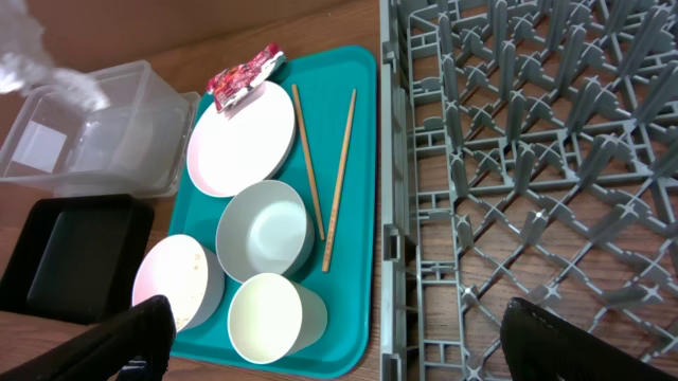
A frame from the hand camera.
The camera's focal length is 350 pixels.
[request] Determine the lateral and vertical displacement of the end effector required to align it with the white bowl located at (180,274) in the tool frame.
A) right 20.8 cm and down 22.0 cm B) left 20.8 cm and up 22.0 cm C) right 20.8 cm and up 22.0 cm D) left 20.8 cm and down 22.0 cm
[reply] D
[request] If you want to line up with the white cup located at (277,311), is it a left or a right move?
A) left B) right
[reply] A
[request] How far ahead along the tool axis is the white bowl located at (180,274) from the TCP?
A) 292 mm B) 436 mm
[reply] A
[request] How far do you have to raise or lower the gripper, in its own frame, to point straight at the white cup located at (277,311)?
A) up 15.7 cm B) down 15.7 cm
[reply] B
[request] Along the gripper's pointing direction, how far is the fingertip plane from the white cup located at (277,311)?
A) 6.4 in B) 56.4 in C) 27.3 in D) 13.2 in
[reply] A
